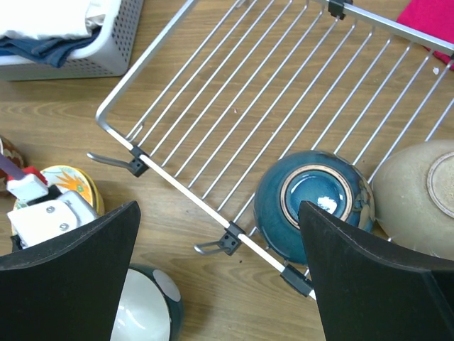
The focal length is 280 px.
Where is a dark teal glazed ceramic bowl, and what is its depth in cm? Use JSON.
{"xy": [316, 177], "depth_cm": 24.4}
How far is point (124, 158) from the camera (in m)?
0.42
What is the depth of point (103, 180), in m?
0.42
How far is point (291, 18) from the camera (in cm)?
42.7
